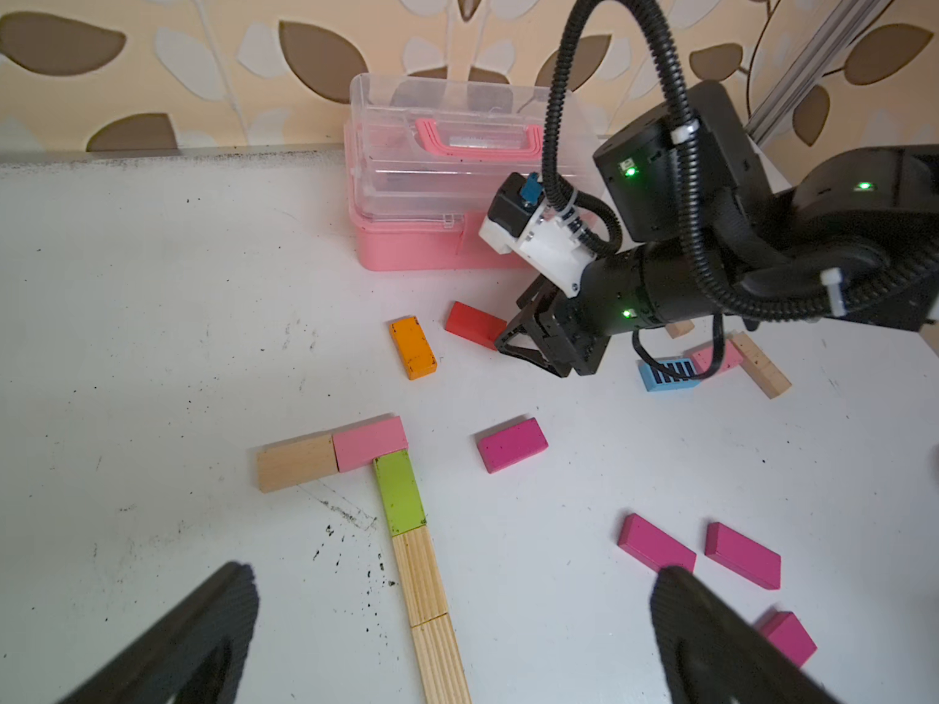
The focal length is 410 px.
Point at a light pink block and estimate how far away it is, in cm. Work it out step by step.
Location: (370, 442)
Edges: (335, 455), (404, 430)
Size in pixels = √((404 - 335)² + (455 - 430)²) = 73 px
True size ≈ 6.0 cm
Depth = focal length · true size / size in pixels = 410 · 6.0 / 73 = 33.7 cm
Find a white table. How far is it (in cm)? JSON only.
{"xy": [91, 304], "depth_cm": 38.0}
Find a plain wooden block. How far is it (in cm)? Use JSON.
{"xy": [296, 462], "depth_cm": 33.0}
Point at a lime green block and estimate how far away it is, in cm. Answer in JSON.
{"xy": [399, 493], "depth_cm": 33.2}
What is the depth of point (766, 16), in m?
0.601
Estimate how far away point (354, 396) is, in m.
0.379
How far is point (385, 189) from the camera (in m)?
0.373
